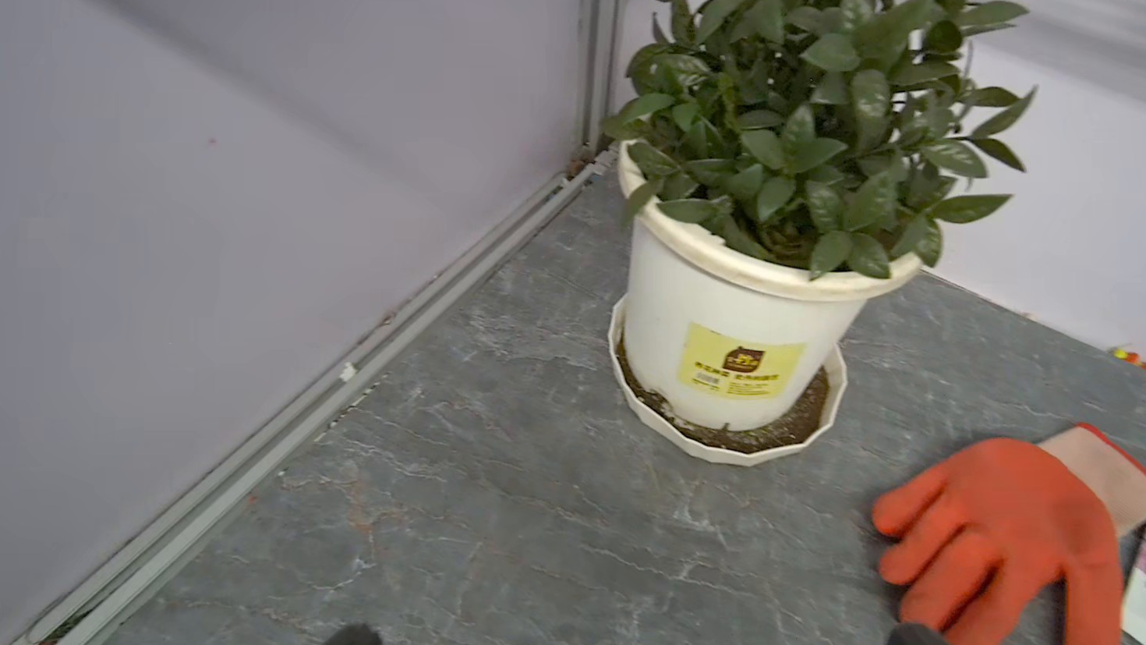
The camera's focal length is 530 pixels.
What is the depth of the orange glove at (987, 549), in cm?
29.2
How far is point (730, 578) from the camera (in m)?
0.290
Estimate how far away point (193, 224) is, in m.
0.256
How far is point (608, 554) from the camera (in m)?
0.289
